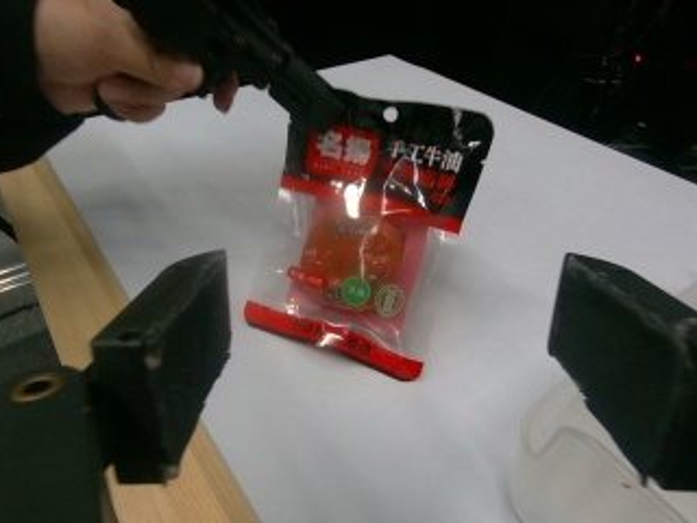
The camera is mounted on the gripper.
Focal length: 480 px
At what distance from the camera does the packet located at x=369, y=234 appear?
28.6 cm
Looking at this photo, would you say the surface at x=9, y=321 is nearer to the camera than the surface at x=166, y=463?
no
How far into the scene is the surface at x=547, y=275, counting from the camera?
35.4 cm
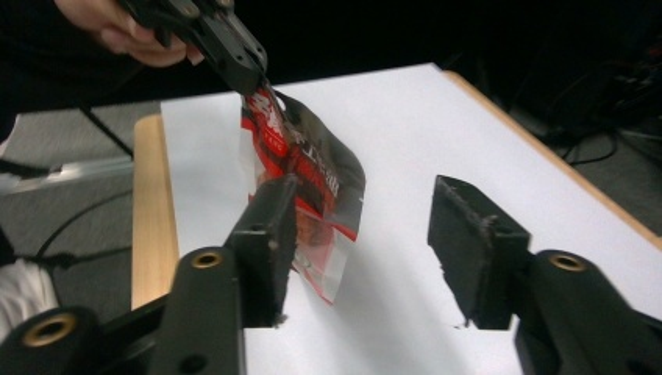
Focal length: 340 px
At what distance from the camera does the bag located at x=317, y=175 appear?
17.9 cm
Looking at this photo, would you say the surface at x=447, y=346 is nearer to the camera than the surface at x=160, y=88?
yes
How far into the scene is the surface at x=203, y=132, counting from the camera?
48.6 cm
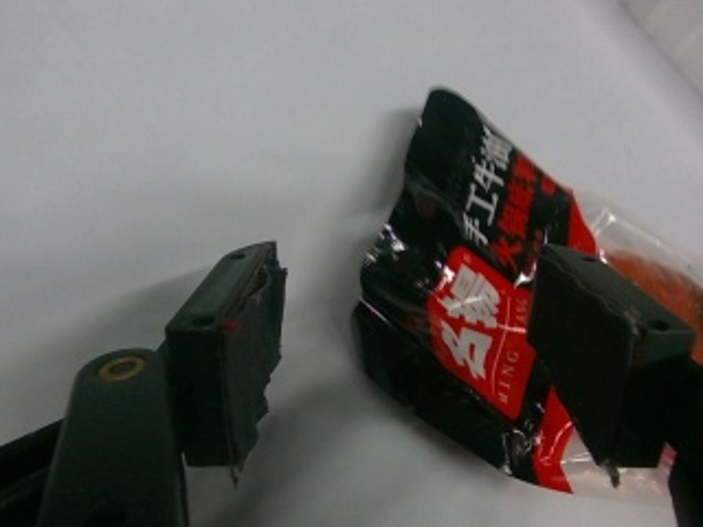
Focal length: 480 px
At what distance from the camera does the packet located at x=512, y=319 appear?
12.9 cm
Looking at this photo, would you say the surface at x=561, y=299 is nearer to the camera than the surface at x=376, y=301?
yes
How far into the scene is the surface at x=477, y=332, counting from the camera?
12.3 cm
